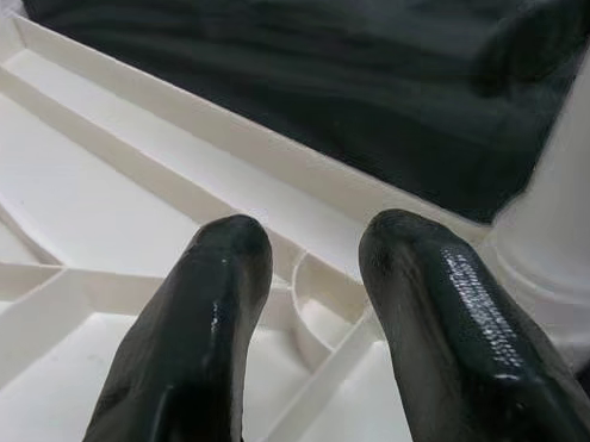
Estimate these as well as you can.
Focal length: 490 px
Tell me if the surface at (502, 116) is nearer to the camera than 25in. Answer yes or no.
Yes
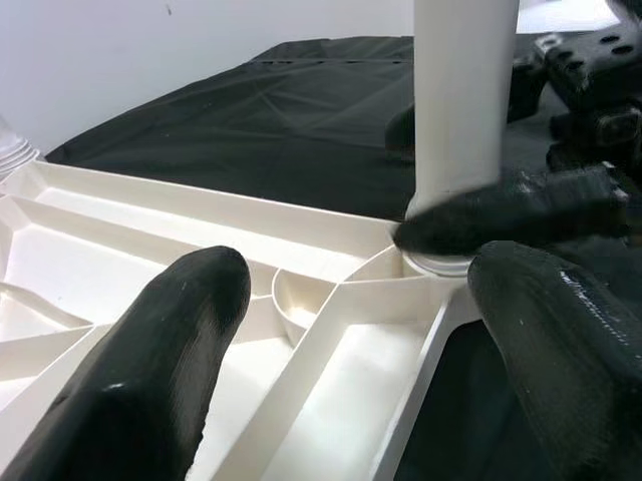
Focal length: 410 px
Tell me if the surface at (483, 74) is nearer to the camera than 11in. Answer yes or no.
Yes
